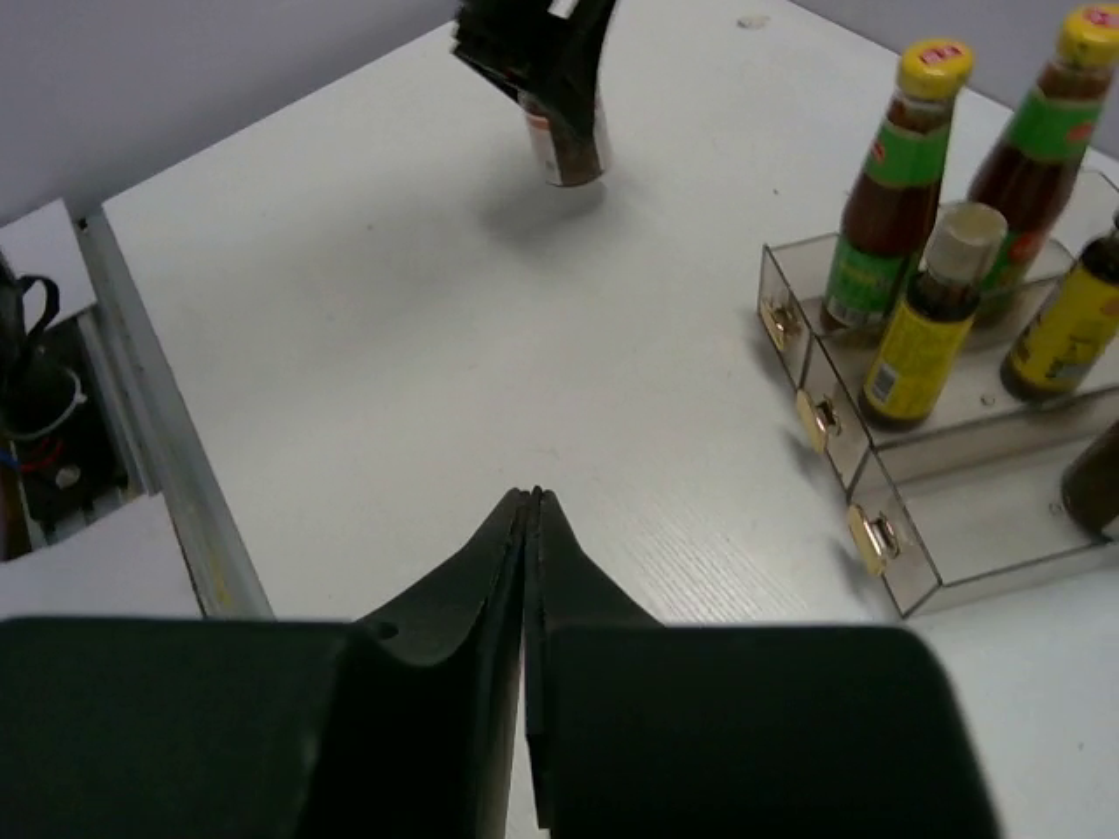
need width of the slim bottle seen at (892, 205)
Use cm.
I'd put it at 4.4 cm.

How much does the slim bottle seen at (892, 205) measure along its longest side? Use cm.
Maybe 17.7 cm.

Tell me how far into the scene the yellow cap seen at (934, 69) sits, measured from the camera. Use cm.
Depth: 32.3 cm.

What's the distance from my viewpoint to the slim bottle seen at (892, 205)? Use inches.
Somewhere near 14.9 in.

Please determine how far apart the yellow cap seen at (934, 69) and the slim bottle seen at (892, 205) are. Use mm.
About 73 mm apart.

